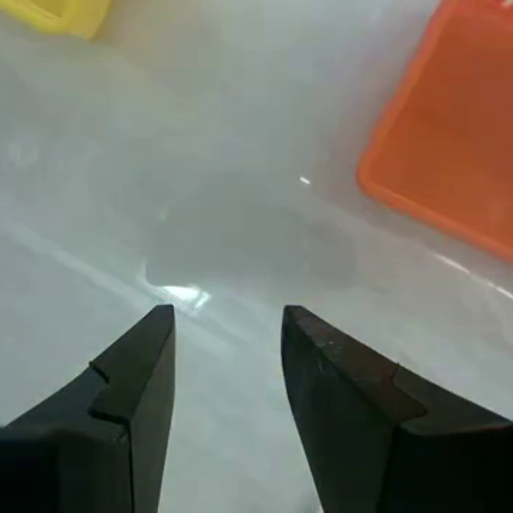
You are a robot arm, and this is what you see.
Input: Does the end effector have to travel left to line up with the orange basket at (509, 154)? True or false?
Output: false
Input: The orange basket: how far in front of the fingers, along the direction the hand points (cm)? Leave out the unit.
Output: 11.7
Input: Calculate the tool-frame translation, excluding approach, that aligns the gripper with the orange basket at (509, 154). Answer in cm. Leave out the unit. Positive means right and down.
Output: 13.2, -2.4
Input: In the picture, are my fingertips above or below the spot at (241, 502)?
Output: above
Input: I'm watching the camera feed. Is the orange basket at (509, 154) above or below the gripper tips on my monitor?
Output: above
